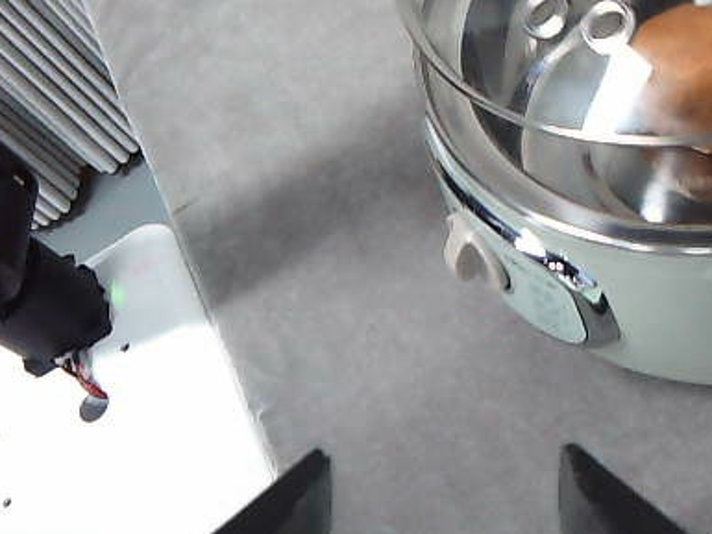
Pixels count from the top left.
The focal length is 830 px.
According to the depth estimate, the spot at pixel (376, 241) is 482 millimeters from the camera.
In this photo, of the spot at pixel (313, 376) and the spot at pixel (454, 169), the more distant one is the spot at pixel (313, 376).
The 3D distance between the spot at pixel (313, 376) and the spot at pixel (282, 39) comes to 263 millimeters.
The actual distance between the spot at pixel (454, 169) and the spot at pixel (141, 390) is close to 257 millimeters.
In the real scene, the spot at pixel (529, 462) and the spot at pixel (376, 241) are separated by 160 millimeters, point to point.
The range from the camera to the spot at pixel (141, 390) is 497 millimeters.
